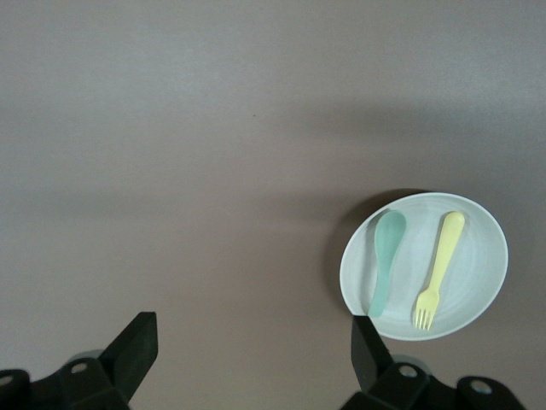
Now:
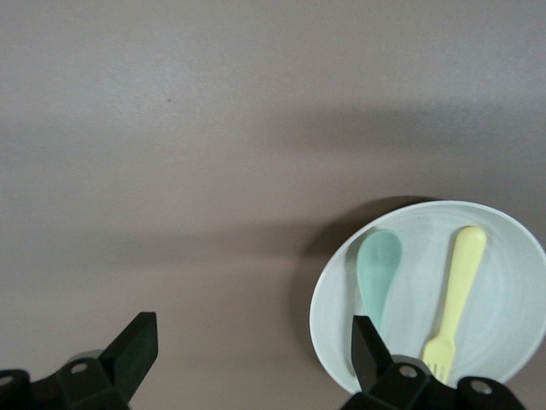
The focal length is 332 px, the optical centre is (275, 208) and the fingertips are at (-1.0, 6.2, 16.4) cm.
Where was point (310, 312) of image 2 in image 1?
[340, 269]
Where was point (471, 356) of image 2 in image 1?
[450, 305]
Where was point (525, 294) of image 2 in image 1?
[490, 261]
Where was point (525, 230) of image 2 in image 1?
[491, 216]
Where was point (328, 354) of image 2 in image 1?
[351, 299]
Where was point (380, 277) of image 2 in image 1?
[390, 245]
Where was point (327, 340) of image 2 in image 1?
[350, 290]
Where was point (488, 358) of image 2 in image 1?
[462, 306]
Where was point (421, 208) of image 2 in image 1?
[420, 197]
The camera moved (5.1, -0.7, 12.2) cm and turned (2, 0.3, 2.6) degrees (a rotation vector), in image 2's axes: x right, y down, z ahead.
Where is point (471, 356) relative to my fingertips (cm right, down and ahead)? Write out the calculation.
Same point in image 1: (450, 305)
Lens distortion: small
Without the rotation = (450, 305) rotated by (-2, -0.3, -2.6) degrees = (454, 309)
Shift in y = 309 - 356 = -47 px
Pixels from centre = 309 - 208 = 101 px
Depth = (focal length * move down - pixels from centre * move ahead) / shift = (332 * (-0.7) - 101 * 12.2) / (-47) = (-232.4 - 1232.2) / (-47) = -1464.6 / (-47) = 31.2 cm
Right of the camera ≈ 18.7 cm
Down from the camera ≈ 14.0 cm
From the fingertips = (right, down, depth) - fingertips = (18.7, 14.0, 31.2) - (-1.0, 6.2, 16.4) = (19.7, 7.8, 14.8) cm
Between the fingers? no
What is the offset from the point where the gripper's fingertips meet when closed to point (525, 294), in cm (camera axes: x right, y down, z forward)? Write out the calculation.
Same point in image 1: (490, 261)
Lens distortion: small
Without the rotation = (490, 261) rotated by (-2, -0.3, -2.6) degrees = (491, 263)
Shift in x = 491 - 525 = -34 px
Pixels from centre = 491 - 275 = 216 px
Depth = (focal length * move right - pixels from centre * move ahead) / shift = (332 * 5.1 - 216 * 12.2) / (-34) = (1693.2 - 2635.2) / (-34) = -942 / (-34) = 27.7 cm
Right of the camera ≈ 21.1 cm
Down from the camera ≈ 7.2 cm
From the fingertips = (right, down, depth) - fingertips = (21.1, 7.2, 27.7) - (-1.0, 6.2, 16.4) = (22.1, 1.0, 11.3) cm
Between the fingers? no
